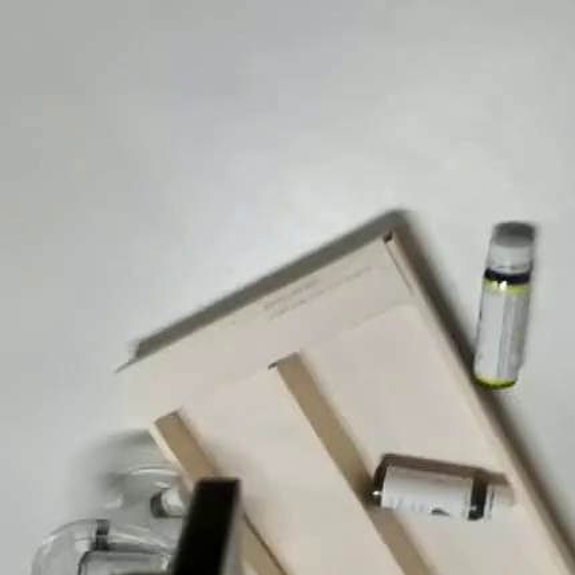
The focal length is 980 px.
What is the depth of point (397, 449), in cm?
57.4
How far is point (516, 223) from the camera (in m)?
0.503
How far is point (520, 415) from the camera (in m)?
0.552
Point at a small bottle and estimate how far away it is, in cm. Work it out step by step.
Location: (502, 320)
Edge pixels: (494, 386), (515, 222)
Apparent span = √((515 - 494)² + (386 - 222)²) = 165 px
True span ≈ 8.9 cm
Distance = focal length · true span / apparent span = 980 · 8.9 / 165 = 52.9 cm
